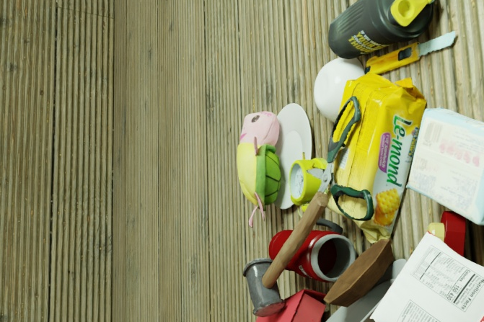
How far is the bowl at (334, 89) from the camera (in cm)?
112.7
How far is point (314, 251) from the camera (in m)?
1.10
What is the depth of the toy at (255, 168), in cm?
131.6
